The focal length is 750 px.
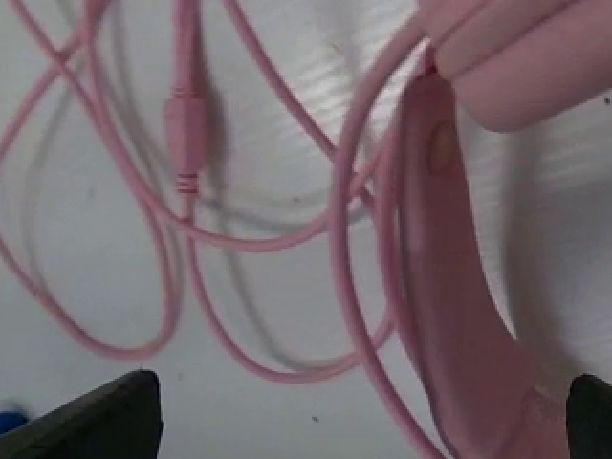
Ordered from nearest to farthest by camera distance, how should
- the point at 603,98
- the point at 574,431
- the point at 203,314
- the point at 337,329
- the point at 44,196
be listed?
1. the point at 574,431
2. the point at 603,98
3. the point at 337,329
4. the point at 203,314
5. the point at 44,196

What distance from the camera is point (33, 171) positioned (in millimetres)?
313

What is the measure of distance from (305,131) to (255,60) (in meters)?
0.026

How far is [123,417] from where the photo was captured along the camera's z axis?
5.15 inches

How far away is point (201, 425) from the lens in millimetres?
307

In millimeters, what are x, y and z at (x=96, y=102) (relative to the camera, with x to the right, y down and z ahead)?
(-74, -45, 282)

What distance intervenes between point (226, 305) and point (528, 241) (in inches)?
4.65

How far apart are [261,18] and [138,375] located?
0.437 ft

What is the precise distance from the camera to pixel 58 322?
1.097ft

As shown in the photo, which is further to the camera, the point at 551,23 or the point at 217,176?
the point at 217,176

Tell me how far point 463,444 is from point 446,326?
0.110 ft

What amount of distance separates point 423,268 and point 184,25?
0.126 meters

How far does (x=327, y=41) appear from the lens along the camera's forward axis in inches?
9.06

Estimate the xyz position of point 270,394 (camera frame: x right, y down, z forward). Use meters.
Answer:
(-0.013, 0.063, 0.284)

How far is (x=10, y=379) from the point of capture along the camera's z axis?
14.39 inches

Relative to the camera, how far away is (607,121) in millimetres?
194

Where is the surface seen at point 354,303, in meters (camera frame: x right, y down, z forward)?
(0.015, 0.023, 0.229)

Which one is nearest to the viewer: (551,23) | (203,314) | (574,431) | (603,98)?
(551,23)

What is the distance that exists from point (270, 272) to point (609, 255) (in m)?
0.116

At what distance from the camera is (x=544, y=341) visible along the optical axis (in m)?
0.220

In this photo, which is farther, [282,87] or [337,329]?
[337,329]

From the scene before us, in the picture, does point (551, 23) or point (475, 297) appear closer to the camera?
point (551, 23)

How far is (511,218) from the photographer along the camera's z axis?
21.5 centimetres
